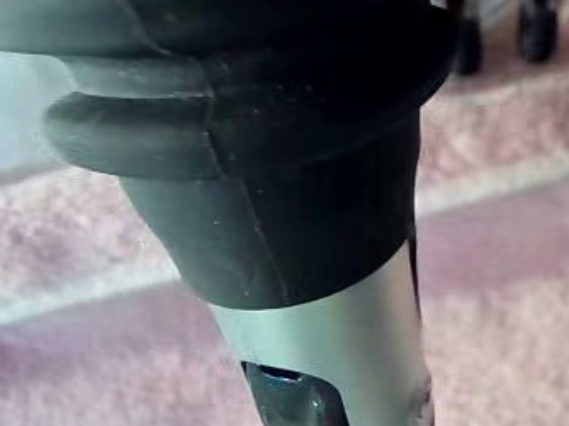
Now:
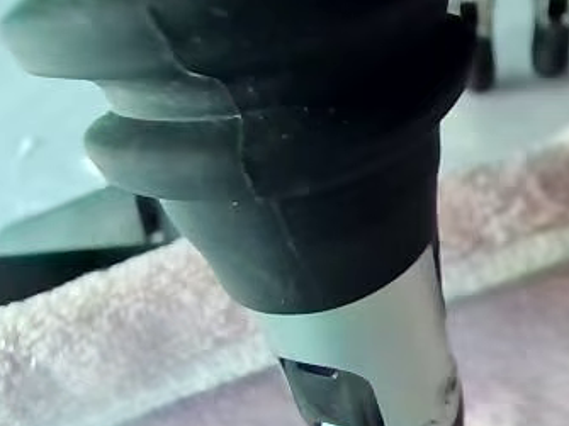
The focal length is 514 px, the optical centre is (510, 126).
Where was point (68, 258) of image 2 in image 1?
out of view
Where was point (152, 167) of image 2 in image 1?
on the gripper
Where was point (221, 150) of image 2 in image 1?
on the gripper
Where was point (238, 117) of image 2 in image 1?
on the gripper
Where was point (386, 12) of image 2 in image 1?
on the gripper
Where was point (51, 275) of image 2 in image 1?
out of view
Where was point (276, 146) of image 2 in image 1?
on the gripper
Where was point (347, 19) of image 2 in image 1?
on the gripper
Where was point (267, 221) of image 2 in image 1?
on the gripper
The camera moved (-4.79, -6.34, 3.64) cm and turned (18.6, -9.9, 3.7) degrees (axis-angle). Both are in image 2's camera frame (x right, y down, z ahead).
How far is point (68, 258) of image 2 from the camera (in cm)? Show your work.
In image 1: out of view, so can't triangulate
Depth by eye ≈ 15.6 cm
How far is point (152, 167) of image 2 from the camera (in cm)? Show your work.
In image 1: it moves with the camera, so can't triangulate
Depth by eye ≈ 5.7 cm
